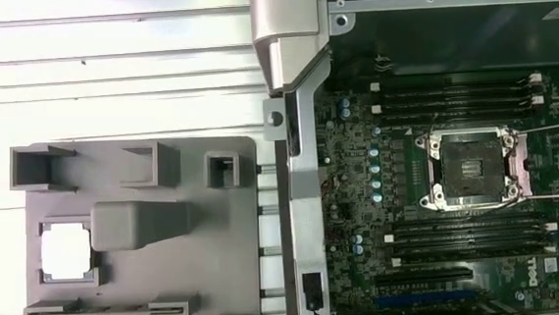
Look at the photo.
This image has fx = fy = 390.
The physical width of the cpu comes out to 0.04 meters.
